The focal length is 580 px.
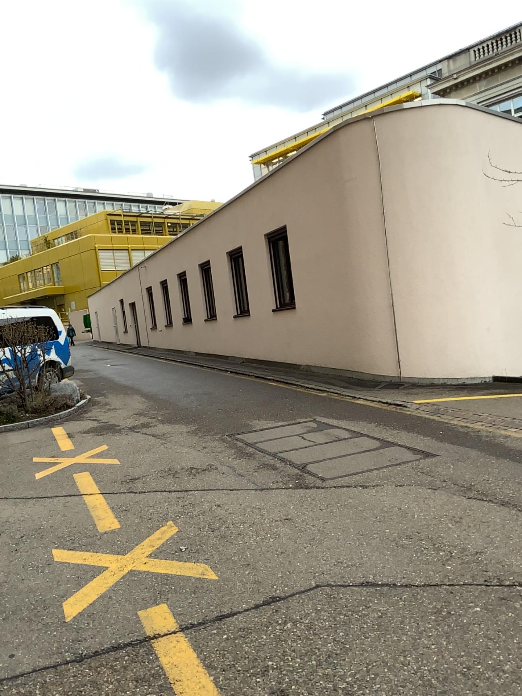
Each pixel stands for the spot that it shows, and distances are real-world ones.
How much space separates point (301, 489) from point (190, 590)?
64.2 inches

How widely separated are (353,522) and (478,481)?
117 cm

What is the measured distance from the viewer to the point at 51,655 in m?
2.51

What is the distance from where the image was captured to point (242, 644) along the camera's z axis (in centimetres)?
248

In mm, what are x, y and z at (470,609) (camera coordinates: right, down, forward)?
(954, 1217, 2617)

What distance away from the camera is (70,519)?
13.7ft

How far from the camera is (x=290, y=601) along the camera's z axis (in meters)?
2.80

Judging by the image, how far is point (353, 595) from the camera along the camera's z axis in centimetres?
281

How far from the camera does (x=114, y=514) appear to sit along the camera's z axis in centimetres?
422

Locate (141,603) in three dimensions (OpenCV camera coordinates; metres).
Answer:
(-0.60, 1.33, 2.91)

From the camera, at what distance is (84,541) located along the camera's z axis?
12.5 ft

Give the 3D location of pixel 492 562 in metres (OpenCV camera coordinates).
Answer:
(1.22, 1.17, 3.04)

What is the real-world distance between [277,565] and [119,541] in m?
1.15

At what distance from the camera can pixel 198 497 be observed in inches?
175

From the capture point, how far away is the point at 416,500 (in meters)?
4.02
